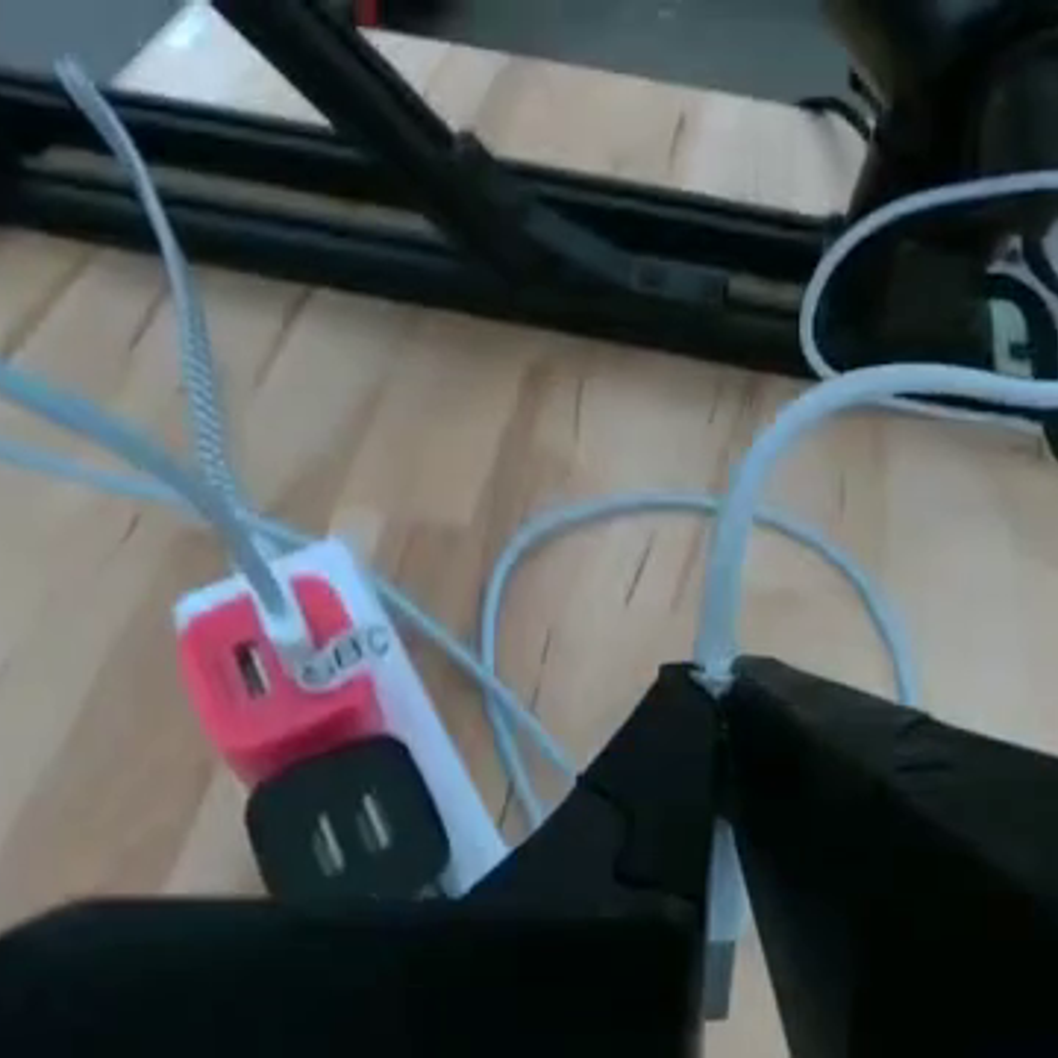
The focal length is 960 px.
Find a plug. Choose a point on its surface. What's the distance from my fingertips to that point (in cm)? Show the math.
Where the fingertips would meet: at (705, 697), depth ≈ 10.9 cm
Plug: at (348, 833), depth ≈ 17.1 cm
Ahead = object depth - fingertip depth = 17.1 - 10.9 = 6.2 cm
Right of the fingertips ≈ -5.8 cm
Down from the fingertips ≈ 3.5 cm
Total distance = √(ahead² + right² + down²) = √(6.2² + (-5.8)² + 3.5²) = 9.2 cm
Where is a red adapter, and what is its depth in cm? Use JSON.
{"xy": [274, 721], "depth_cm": 18.3}
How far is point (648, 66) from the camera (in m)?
1.851
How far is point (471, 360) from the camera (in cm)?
34.8
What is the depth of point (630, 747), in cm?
8.0
